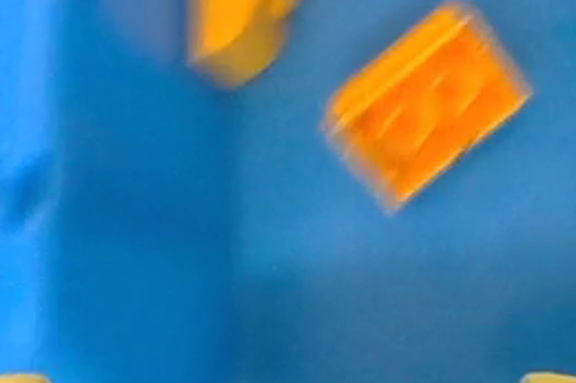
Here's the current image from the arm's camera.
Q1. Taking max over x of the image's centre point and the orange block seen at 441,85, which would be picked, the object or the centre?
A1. The object.

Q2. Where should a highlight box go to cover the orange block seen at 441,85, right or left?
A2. Right.

